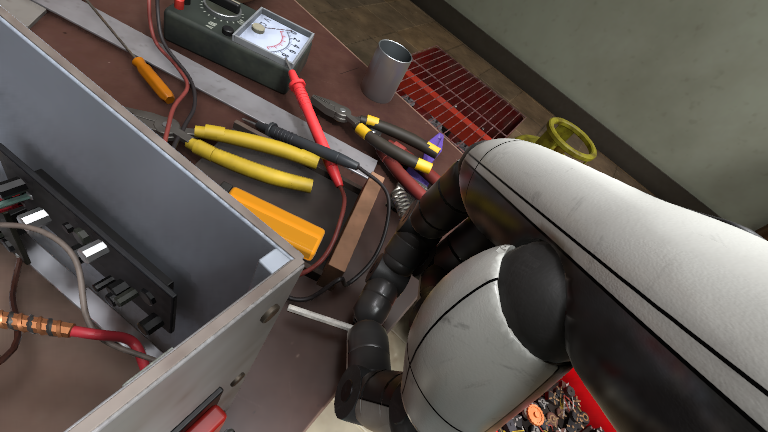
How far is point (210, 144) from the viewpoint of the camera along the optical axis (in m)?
0.282

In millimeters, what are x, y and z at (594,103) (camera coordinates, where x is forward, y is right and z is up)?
(1805, 965, 516)

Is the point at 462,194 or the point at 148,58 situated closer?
the point at 462,194

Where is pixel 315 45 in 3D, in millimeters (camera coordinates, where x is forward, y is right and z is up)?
(422, -73, 183)

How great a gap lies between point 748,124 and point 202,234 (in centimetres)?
210.0

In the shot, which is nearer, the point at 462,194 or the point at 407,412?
the point at 407,412

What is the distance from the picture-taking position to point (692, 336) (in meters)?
0.067

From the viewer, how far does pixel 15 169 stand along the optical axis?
0.427ft

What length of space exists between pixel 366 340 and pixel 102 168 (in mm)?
133

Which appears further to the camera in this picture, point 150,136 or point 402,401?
point 402,401

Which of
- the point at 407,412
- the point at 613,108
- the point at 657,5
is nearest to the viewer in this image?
the point at 407,412

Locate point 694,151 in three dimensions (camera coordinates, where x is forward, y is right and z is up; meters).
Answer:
(1.684, 1.329, 0.276)

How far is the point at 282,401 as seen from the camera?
0.662 ft

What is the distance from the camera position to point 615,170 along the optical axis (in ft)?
5.985

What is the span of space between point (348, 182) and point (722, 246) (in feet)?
0.817

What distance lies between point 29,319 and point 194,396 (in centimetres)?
5.3

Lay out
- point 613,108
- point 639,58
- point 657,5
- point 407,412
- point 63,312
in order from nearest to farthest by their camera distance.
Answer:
point 407,412 < point 63,312 < point 657,5 < point 639,58 < point 613,108

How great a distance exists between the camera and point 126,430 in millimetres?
72

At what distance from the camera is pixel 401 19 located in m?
1.841

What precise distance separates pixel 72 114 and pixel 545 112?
2.035m

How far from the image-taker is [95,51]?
290mm

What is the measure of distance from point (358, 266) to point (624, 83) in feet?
6.185

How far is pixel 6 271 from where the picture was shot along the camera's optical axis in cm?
18.1
